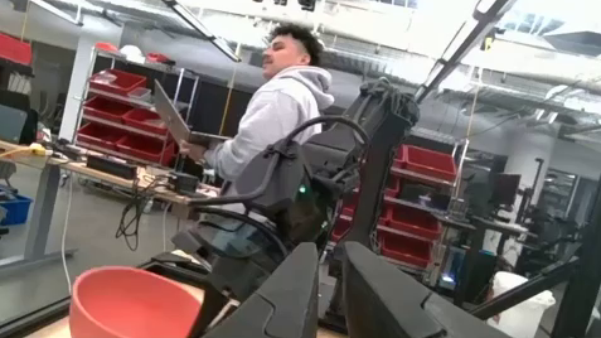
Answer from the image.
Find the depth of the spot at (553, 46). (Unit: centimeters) ~393.9 cm.
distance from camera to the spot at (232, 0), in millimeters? ~4452 mm.
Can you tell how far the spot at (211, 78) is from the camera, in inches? ~198.0 in.
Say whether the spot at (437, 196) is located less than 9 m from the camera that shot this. Yes.
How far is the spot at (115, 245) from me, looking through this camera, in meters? ~3.228 m.
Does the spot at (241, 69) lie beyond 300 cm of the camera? Yes.
